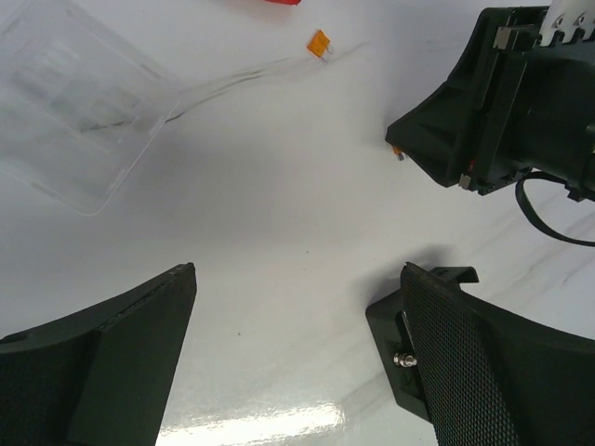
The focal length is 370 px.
Input: how far ahead along the gripper direction is the tiny orange fuse near 319,45
Output: Approximately 19.7cm.
Input: gripper has to go right for the tiny orange fuse near 319,45?
Output: Yes
